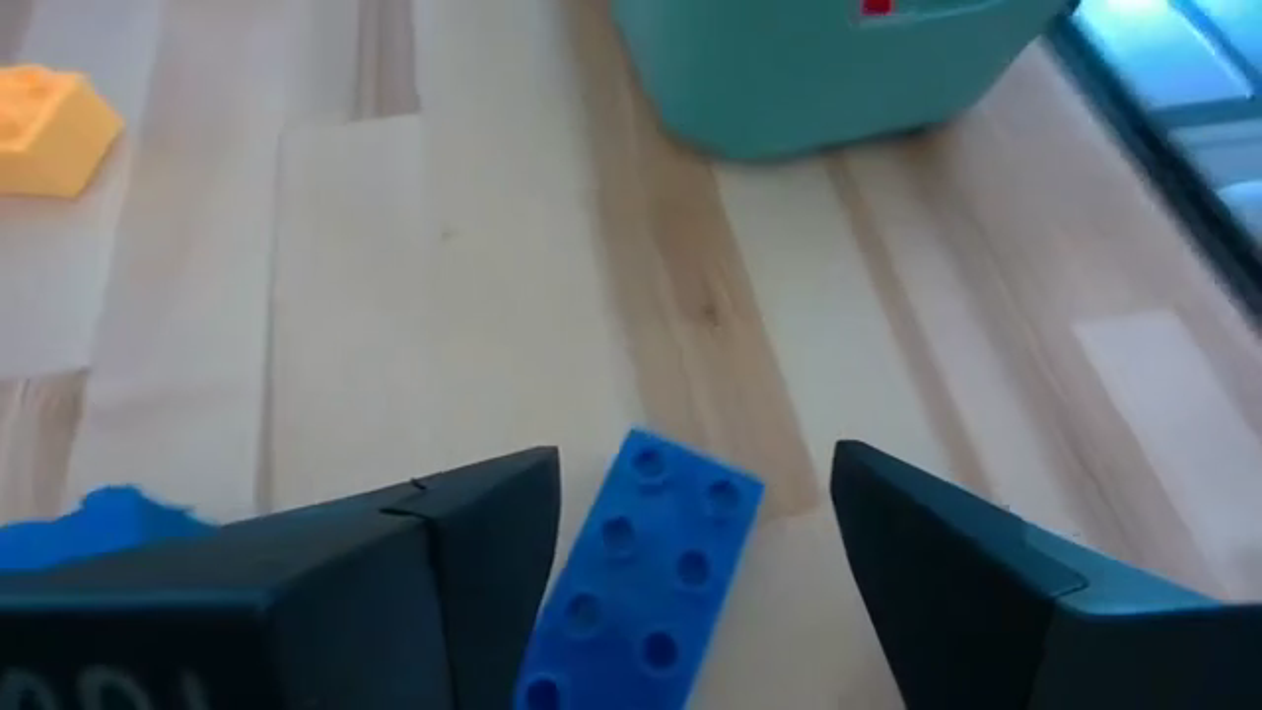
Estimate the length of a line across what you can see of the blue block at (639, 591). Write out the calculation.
Physical span ~ 3.2 cm
Edge pixels: (566, 564), (716, 620)
Span in pixels = sqrt((716 - 566)**2 + (620 - 564)**2) = 160 px
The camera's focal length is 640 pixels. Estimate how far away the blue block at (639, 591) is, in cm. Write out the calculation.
Distance from the camera = focal length * physical span / span in pixels = 640 * 3.2 / 160 = 12.8 cm
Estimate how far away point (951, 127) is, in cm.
21.2
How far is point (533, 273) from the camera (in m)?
0.18
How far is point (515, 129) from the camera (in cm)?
20.4
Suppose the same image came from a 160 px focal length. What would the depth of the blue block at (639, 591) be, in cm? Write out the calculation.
Distance from the camera = focal length * physical span / span in pixels = 160 * 3.2 / 160 = 3.2 cm
